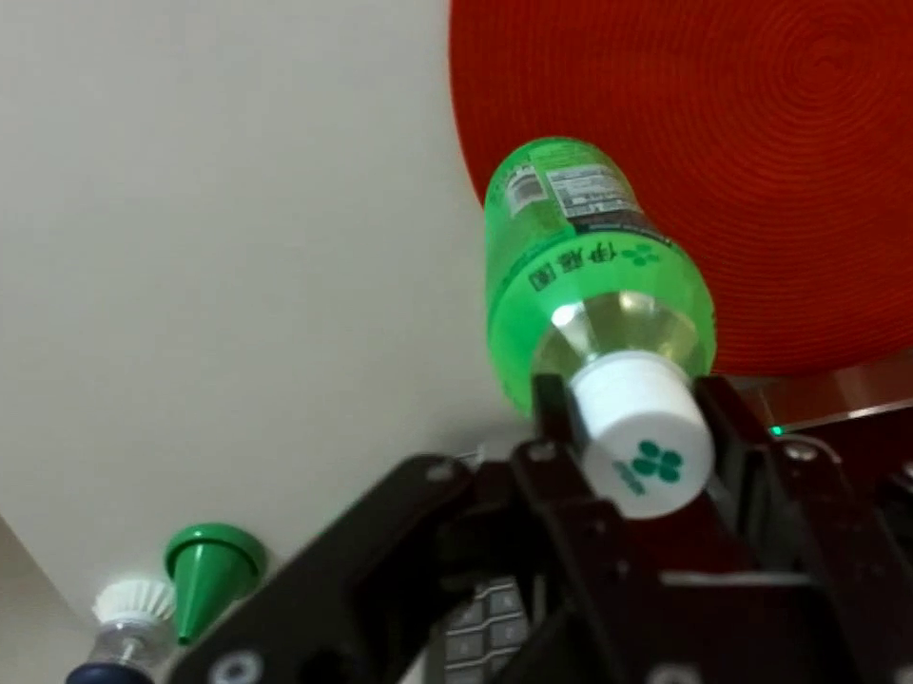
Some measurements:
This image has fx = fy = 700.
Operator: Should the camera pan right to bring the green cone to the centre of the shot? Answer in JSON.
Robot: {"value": "no"}
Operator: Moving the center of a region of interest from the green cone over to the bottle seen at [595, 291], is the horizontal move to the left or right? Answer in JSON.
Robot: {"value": "right"}
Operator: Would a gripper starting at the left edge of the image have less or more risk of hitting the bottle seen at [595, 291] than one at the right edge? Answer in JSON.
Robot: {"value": "less"}
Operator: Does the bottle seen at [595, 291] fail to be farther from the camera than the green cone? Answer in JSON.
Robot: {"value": "yes"}
